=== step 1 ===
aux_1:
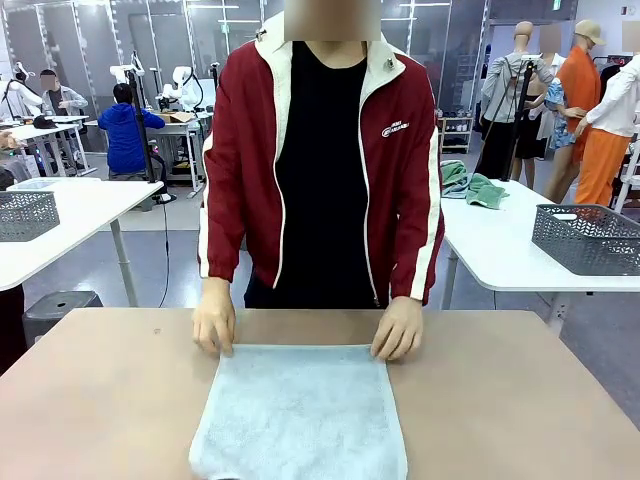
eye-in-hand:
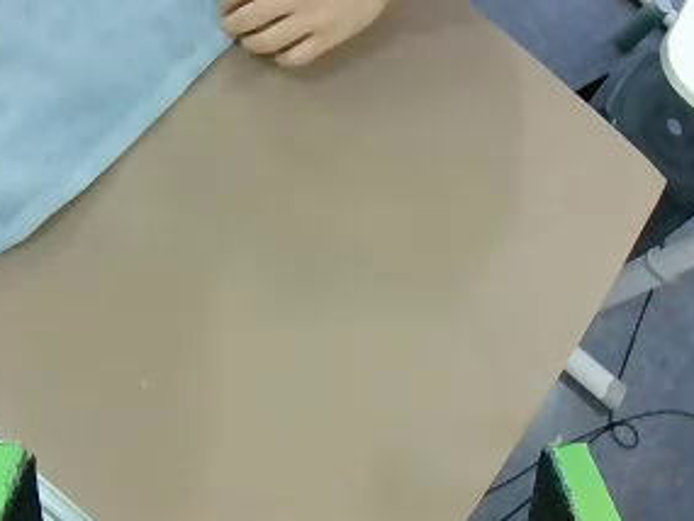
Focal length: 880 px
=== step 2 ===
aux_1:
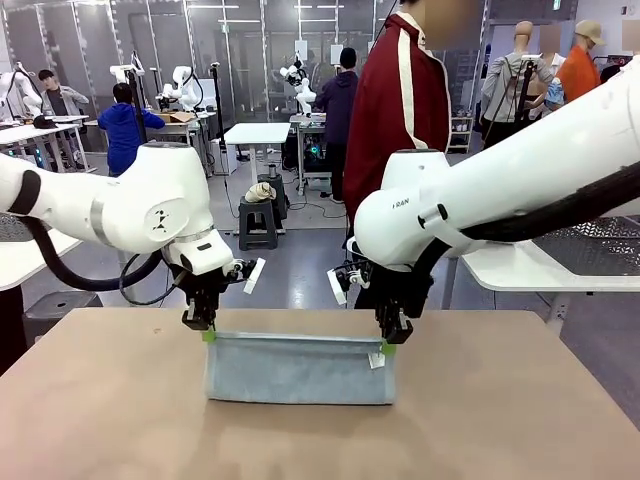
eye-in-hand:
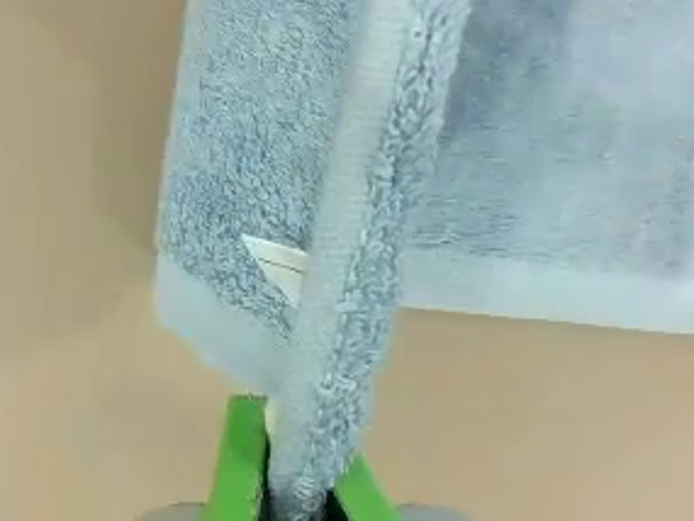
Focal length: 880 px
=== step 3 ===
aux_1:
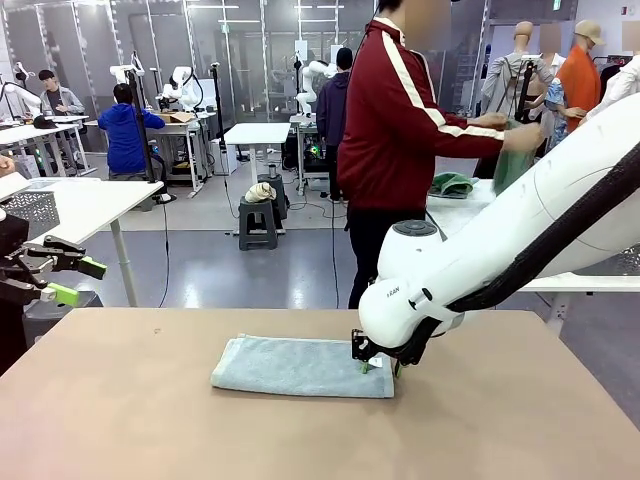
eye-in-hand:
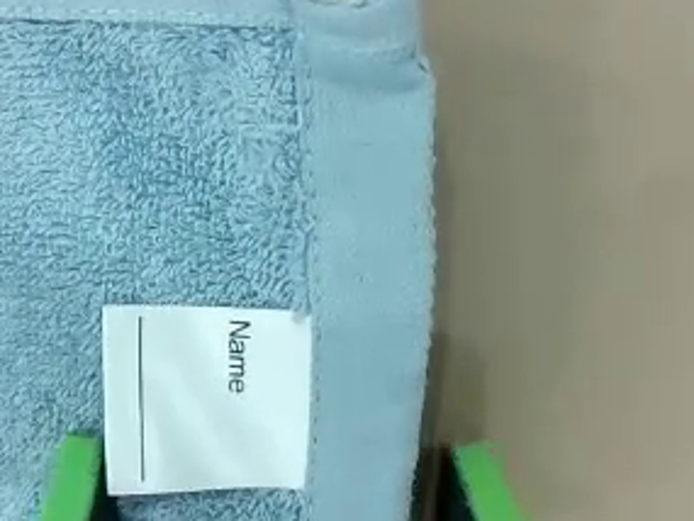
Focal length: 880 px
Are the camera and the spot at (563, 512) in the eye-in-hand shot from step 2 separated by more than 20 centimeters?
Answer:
yep
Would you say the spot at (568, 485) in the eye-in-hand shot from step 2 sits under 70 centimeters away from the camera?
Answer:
yep
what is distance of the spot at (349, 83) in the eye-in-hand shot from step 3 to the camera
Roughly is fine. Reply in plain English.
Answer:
Depth: 12 centimeters.
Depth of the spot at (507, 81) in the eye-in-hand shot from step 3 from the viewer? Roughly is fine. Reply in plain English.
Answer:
The camera is 14 centimeters from the spot at (507, 81) in the eye-in-hand shot from step 3.
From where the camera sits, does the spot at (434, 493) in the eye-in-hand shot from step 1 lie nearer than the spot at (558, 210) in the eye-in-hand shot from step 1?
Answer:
yep
